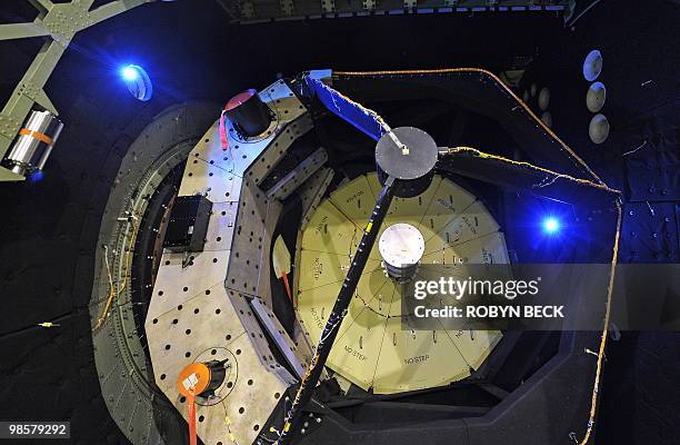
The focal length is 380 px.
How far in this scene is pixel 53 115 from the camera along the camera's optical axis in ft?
6.36

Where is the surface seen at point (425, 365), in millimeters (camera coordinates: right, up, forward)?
(812, -1364, 3623)

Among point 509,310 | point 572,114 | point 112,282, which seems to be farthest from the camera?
point 509,310

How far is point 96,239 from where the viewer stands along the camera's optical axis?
2352 mm

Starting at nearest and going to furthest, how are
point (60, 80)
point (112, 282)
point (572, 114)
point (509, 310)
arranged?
1. point (60, 80)
2. point (112, 282)
3. point (572, 114)
4. point (509, 310)

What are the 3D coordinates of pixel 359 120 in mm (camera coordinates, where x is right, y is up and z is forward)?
(134, 702, 2621)

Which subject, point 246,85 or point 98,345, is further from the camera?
point 246,85

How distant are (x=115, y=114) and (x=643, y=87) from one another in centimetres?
345

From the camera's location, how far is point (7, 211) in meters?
1.85

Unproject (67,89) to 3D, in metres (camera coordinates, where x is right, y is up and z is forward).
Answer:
(-1.52, 0.74, 2.11)

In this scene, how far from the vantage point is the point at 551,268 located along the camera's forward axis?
3371 mm

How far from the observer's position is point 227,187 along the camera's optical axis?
9.48ft

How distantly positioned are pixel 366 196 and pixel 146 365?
2.60m

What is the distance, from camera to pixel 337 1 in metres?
3.46

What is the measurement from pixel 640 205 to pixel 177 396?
10.2 ft

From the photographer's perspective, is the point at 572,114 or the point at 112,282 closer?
the point at 112,282

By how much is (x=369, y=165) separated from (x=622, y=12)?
2.51 meters

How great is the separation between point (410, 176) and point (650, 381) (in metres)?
1.95

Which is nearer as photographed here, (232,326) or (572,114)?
(232,326)

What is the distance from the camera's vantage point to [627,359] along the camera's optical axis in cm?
247

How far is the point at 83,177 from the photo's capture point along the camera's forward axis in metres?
2.25

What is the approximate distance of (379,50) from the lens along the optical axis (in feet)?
12.5

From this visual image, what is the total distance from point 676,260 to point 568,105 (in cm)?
157
